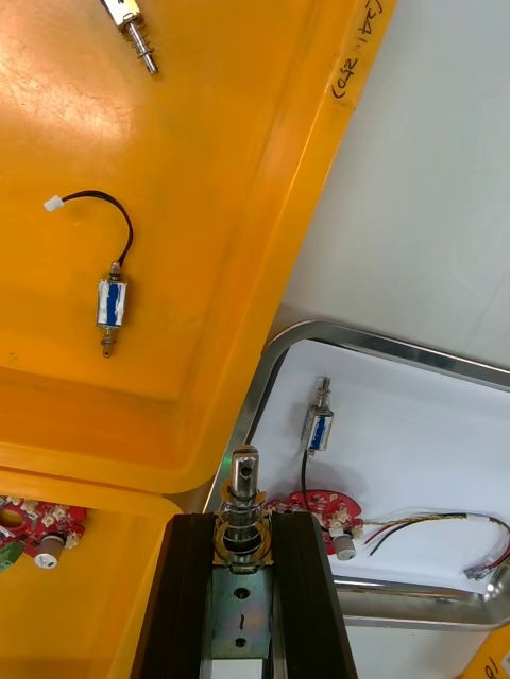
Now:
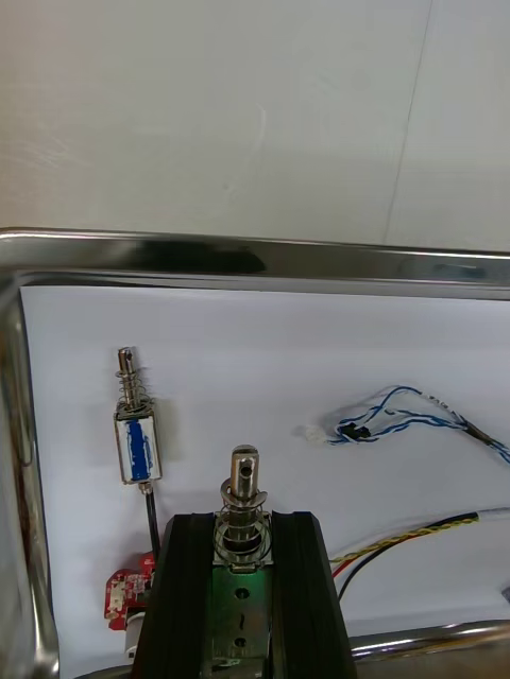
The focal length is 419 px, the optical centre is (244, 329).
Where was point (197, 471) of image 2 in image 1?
[331, 451]
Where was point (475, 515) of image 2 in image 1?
[465, 515]
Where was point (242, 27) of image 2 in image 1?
[434, 239]
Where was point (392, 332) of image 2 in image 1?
[455, 397]
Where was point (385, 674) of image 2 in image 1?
[391, 603]
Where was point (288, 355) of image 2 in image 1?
[400, 398]
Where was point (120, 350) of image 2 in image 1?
[326, 378]
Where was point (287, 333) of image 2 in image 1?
[404, 386]
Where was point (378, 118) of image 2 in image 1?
[481, 290]
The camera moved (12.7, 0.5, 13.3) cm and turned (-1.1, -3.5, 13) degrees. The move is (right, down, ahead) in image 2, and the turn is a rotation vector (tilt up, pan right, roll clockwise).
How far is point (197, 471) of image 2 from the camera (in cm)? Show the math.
Same point in image 1: (331, 451)
Lens distortion: small
With the camera's turn undone = (331, 451) rotated by (1.1, 3.5, -13) degrees = (382, 419)
Shift in x = 382 − 197 = 185 px
Pixels from centre = 382 − 244 = 138 px
Depth = (focal length × move right − pixels from centre × move ahead) ÷ shift = (419 × 12.7 − 138 × 13.3) ÷ 185 = (5321.3 − 1835.4) ÷ 185 = 3485.9 ÷ 185 = 18.8 cm
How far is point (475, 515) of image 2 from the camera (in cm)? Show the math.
Same point in image 1: (465, 515)
Lens distortion: small
With the camera's turn undone = (465, 515) rotated by (1.1, 3.5, -13) degrees = (534, 453)
Shift in y = 453 − 515 = -62 px
Pixels from centre = 453 − 329 = 124 px
Depth = (focal length × move down − pixels from centre × move ahead) ÷ shift = (419 × 0.5 − 124 × 13.3) ÷ (-62) = (209.5 − 1649.2) ÷ (-62) = -1439.7 ÷ (-62) = 23.2 cm
